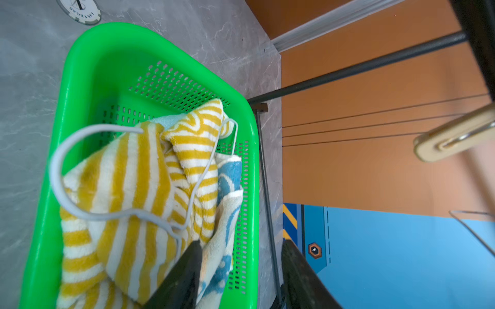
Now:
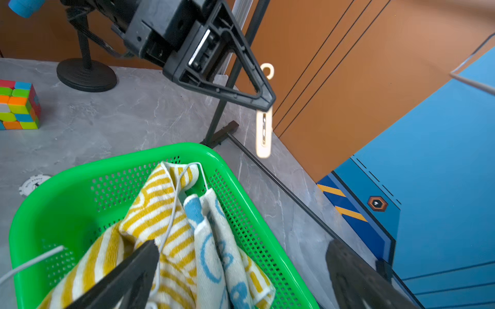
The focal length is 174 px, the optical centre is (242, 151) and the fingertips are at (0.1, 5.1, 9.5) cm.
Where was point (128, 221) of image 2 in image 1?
[179, 136]
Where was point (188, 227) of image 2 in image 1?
[217, 180]
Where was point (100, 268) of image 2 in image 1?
[155, 174]
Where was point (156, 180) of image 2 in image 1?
[213, 116]
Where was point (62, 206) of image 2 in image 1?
[117, 61]
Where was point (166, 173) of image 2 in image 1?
[221, 116]
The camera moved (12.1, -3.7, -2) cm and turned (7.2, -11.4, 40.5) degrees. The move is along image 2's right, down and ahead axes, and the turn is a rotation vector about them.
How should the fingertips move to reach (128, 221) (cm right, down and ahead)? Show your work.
Match in image 1: (179, 136)
Lens distortion: small
With the camera's turn undone = (179, 136) rotated by (-7.2, 11.4, -40.5) degrees = (225, 188)
Parallax in x = 225 - 128 = 97 px
Pixels from centre = 225 - 242 = -17 px
Depth = (focal length × move right - pixels from centre × move ahead) / parallax = (174 × 12.1 - (-17) × (-2)) / 97 = (2105.4 - 34) / 97 = 2071.4 / 97 = 21.4 cm
Right of the camera ≈ -14.0 cm
Down from the camera ≈ 8.1 cm
From the fingertips = (right, down, depth) - fingertips = (-14.0, 8.1, 21.4) - (0.1, 5.1, 9.5) = (-14.1, 3.0, 11.9) cm
Is that point where the fingertips would close? no
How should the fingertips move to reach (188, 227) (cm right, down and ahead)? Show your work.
Match in image 1: (217, 180)
Lens distortion: small
With the camera's turn undone = (217, 180) rotated by (-7.2, 11.4, -40.5) degrees = (282, 199)
Parallax in x = 282 - 188 = 94 px
Pixels from centre = 282 - 242 = 40 px
Depth = (focal length × move right - pixels from centre × move ahead) / parallax = (174 × 12.1 - 40 × (-2)) / 94 = (2105.4 - (-80)) / 94 = 2185.4 / 94 = 23.2 cm
Right of the camera ≈ -7.3 cm
Down from the camera ≈ 9.6 cm
From the fingertips = (right, down, depth) - fingertips = (-7.3, 9.6, 23.2) - (0.1, 5.1, 9.5) = (-7.4, 4.5, 13.7) cm
Is that point where the fingertips would close? no
